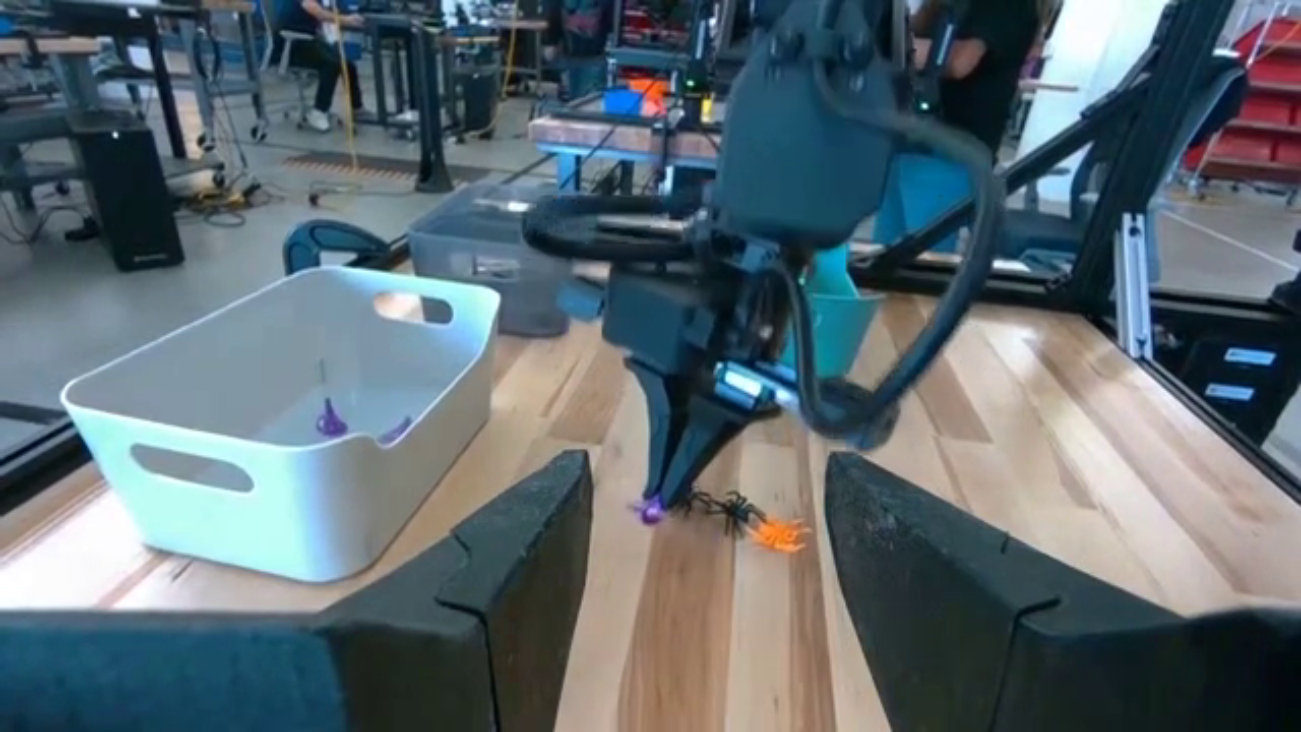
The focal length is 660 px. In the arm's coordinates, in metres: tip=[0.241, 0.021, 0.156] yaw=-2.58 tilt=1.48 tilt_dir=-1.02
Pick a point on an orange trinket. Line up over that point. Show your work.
Orange trinket: at (779, 533)
Going straight down, the gripper lands: below the image
Error right in the image ≈ 0.067 m
Error up in the image ≈ 0.194 m
Image right, in the arm's axes = (cos(yaw), sin(yaw)) = (cos(-2.58), sin(-2.58)) = (-0.846, -0.533)
Image up, in the arm's axes = (-sin(yaw), cos(yaw)) = (0.533, -0.846)
Move = error right × image right + error up × image up = 0.067 × (-0.846, -0.533) + 0.194 × (0.533, -0.846) = (0.047, -0.200) m
Goal = tip + move = (0.241, 0.021) + (0.047, -0.200) = (0.288, -0.179) m
Length of the move = √(0.047² + (-0.200)²) = 0.205 m
Lined up to begin with (within 0.02 m)? 0.205 ≥ 0.02, so no
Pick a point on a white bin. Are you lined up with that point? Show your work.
White bin: at (305, 415)
Going straight down, the gripper lands: below the image
Error right in the image ≈ -0.226 m
Error up in the image ≈ 0.277 m
Image right, in the arm's axes = (cos(yaw), sin(yaw)) = (cos(-2.58), sin(-2.58)) = (-0.846, -0.533)
Image up, in the arm's axes = (-sin(yaw), cos(yaw)) = (0.533, -0.846)
Move = error right × image right + error up × image up = -0.226 × (-0.846, -0.533) + 0.277 × (0.533, -0.846) = (0.339, -0.114) m
Goal = tip + move = (0.241, 0.021) + (0.339, -0.114) = (0.580, -0.093) m
Length of the move = √(0.339² + (-0.114)²) = 0.358 m
Lined up (within 0.02 m)? 0.358 ≥ 0.02, so no
